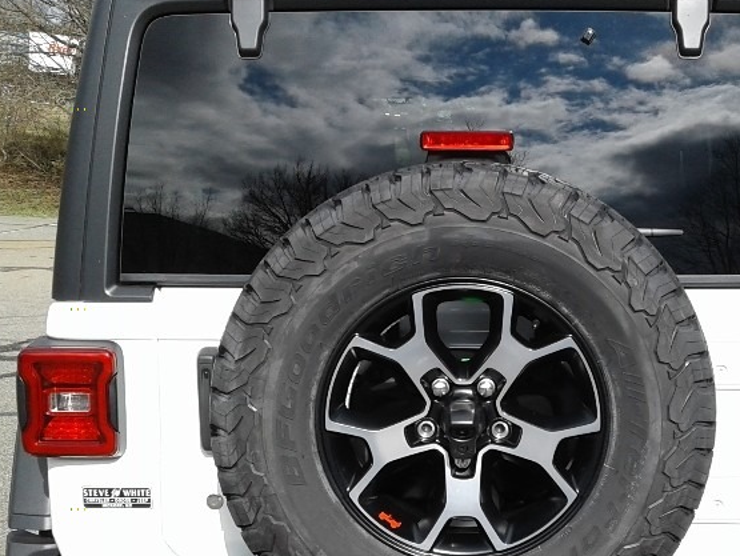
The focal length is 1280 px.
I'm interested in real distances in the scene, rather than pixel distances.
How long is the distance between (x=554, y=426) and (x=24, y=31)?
26213 mm

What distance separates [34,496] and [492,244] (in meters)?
1.26

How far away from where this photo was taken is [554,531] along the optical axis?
101 inches

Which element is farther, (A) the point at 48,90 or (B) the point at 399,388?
(A) the point at 48,90

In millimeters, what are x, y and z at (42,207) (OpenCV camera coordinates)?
(-6543, -1394, 26610)

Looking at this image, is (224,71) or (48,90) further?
(48,90)

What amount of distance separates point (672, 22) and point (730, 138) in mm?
283

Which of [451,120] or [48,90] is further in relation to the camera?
[48,90]

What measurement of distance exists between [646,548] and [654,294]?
507mm

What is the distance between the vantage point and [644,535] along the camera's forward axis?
249cm

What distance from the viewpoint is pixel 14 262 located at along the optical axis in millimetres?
16474

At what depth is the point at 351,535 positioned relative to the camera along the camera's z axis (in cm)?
257

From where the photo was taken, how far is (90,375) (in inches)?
114

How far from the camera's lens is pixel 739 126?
2.81 m

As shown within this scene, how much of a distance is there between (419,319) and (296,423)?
0.32m

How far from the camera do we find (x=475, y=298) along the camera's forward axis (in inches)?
102

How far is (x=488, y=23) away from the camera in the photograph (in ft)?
9.34

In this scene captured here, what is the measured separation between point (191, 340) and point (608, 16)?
1.16 m

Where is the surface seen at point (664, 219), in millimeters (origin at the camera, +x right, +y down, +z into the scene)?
(648, -130, 2797)

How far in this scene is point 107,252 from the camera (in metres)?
2.90

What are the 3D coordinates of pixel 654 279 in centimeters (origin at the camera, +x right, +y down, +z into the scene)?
(56, 0, 249)
